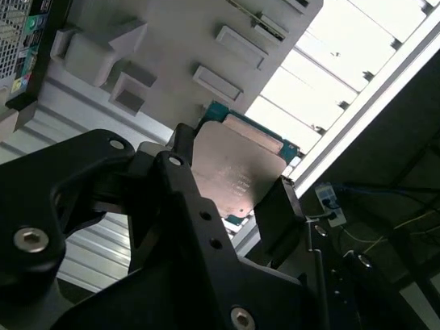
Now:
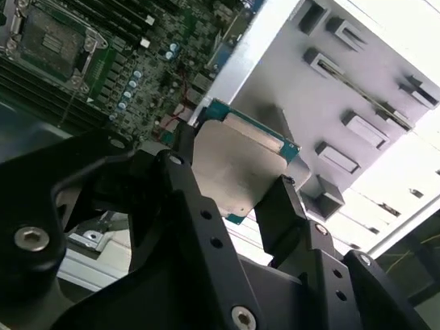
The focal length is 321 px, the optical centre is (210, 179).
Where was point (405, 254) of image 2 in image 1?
[378, 241]
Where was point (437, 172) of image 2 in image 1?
[340, 105]
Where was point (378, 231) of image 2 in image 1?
hidden
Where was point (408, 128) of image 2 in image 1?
[281, 38]
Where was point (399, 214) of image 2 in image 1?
[304, 156]
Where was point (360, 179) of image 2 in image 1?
[252, 112]
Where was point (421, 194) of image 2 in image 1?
[324, 132]
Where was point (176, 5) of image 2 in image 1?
out of view
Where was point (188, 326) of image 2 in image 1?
on the gripper
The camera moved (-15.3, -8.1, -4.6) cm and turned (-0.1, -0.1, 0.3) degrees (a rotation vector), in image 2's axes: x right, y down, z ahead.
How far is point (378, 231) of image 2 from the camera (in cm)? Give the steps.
Match in image 1: hidden, so can't triangulate
Estimated depth ≈ 48.2 cm
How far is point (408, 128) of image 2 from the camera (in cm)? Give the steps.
Match in image 1: (281, 38)
Lens distortion: small
With the camera's turn undone = (281, 38) rotated by (0.1, 0.1, -0.3) degrees = (281, 37)
Disparity in x = 281 - 408 = -127 px
Pixels from centre = 281 - 210 = 71 px
Depth = (focal length * move right - pixels from centre * move ahead) / disparity = (321 * (-15.3) - 71 * (-4.6)) / (-127) = (-4911.3 - (-326.6)) / (-127) = -4584.7 / (-127) = 36.1 cm
